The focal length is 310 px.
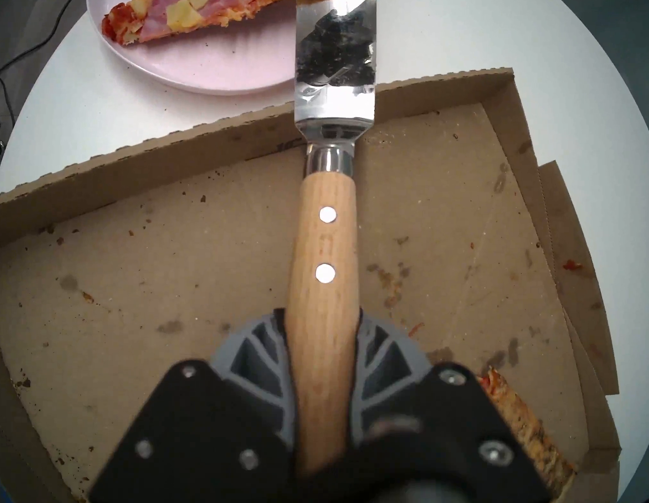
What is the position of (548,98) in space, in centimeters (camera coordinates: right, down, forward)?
(25.7, -17.0, 30.8)

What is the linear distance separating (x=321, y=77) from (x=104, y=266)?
157 mm

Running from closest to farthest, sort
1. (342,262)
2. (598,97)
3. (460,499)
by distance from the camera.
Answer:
(460,499) < (342,262) < (598,97)

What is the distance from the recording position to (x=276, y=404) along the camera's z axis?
0.073 metres

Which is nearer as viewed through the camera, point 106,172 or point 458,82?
point 106,172

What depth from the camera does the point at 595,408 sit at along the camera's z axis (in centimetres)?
27.9

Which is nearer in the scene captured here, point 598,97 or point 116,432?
point 116,432

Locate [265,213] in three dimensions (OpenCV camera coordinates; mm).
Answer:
(-38, -24, 197)

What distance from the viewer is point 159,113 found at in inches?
7.23

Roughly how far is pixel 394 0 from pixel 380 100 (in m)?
0.145

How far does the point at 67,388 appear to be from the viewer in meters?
0.153

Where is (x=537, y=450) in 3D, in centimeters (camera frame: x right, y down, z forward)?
(18.8, 17.8, 24.3)

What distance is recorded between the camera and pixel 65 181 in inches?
4.92

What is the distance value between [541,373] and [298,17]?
0.338 metres

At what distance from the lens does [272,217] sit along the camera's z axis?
0.198 meters

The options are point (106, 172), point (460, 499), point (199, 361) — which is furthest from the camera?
point (106, 172)

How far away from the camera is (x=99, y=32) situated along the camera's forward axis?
158 mm

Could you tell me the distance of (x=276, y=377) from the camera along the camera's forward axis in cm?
8.2

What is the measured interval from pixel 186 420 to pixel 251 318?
12.8cm

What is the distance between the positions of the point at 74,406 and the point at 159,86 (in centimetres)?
20.4

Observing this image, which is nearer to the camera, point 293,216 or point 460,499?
point 460,499

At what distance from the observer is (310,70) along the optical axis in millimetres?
140

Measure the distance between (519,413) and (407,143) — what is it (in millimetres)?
240
